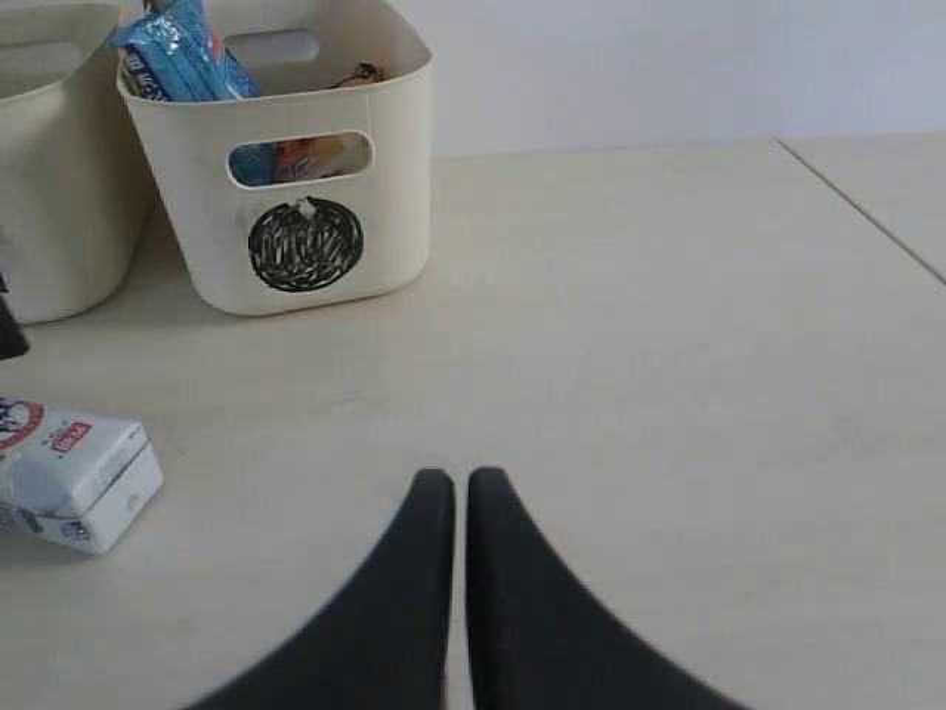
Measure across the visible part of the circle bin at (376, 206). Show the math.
True size ≈ 15.7 cm
Edge pixels: (148, 157), (429, 157)
Size in pixels = 429 - 148 = 281 px
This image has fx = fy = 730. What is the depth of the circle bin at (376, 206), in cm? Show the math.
Depth = focal length * true size / size in pixels = 730 * 15.7 / 281 = 40.8 cm
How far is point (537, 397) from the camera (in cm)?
40.3
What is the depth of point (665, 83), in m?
0.64
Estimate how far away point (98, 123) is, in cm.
44.8
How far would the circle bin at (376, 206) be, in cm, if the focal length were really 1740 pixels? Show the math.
Depth = focal length * true size / size in pixels = 1740 * 15.7 / 281 = 97.2 cm
